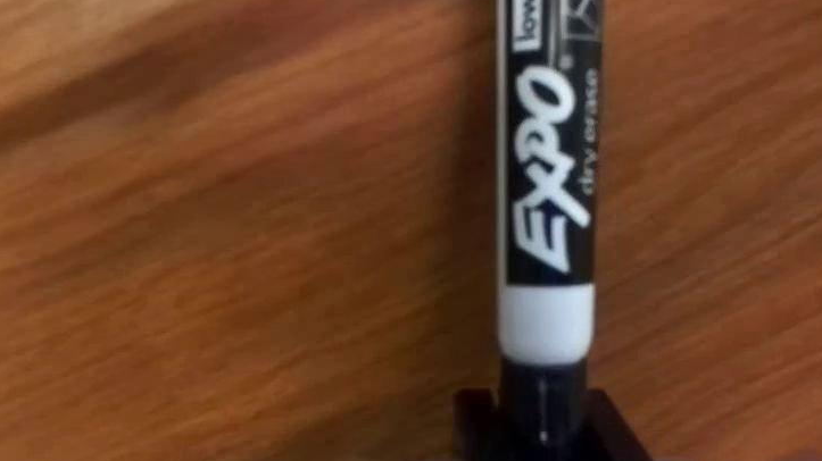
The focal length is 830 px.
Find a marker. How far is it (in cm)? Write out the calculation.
Position in the image: (547, 262)
Edge pixels: (498, 207), (596, 207)
Size in the image = 596 - 498 = 98 px
Physical size ~ 1.6 cm
Depth = focal length * physical size / size in the image = 830 * 1.6 / 98 = 13.6 cm
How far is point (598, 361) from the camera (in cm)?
17.7
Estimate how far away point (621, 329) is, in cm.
17.5
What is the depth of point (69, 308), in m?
0.16
